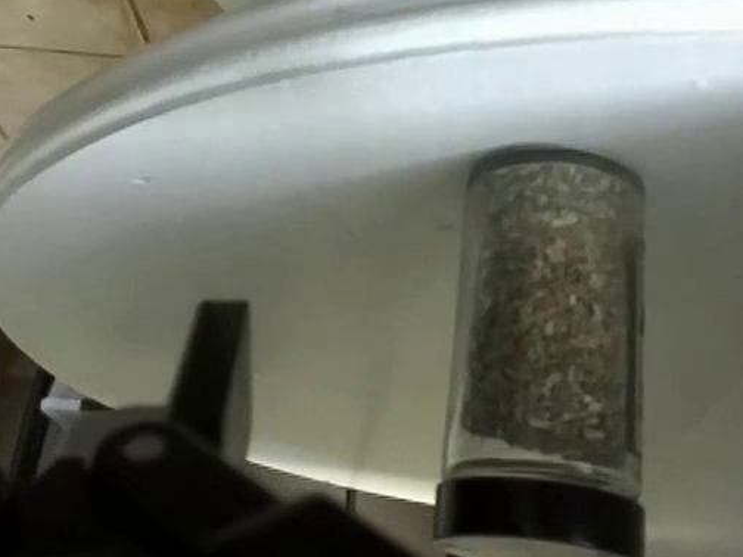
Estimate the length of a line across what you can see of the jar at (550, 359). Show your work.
Actual size: about 4.1 cm
Endpoints: (454, 353), (639, 366)
Size in the image = sqrt((639 - 454)^2 + (366 - 353)^2) = 185 px
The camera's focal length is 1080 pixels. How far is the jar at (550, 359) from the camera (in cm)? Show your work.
Distance = focal length * actual size / size in the image = 1080 * 4.1 / 185 = 23.9 cm
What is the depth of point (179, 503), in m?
0.105
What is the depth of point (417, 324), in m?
0.373
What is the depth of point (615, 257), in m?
0.245
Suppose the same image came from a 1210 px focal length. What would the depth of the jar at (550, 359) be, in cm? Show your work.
Distance = focal length * actual size / size in the image = 1210 * 4.1 / 185 = 26.8 cm
